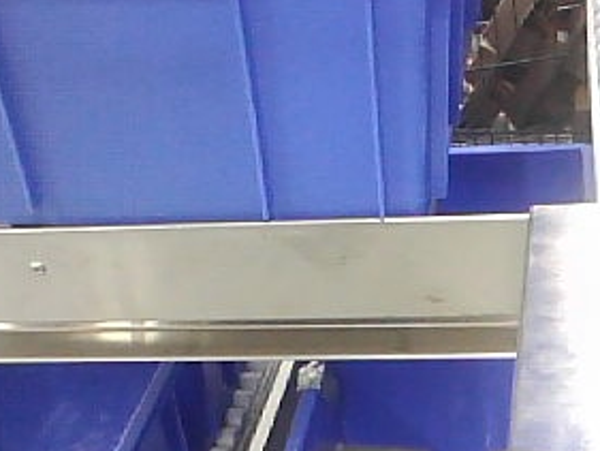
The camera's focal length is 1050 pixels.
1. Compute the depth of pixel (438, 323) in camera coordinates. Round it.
Around 62 centimeters.
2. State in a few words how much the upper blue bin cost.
Can't tell from the photo.
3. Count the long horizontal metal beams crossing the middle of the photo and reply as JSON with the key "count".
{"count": 1}
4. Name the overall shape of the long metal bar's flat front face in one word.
Rectangular
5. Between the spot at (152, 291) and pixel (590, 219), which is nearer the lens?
I'd say pixel (590, 219).
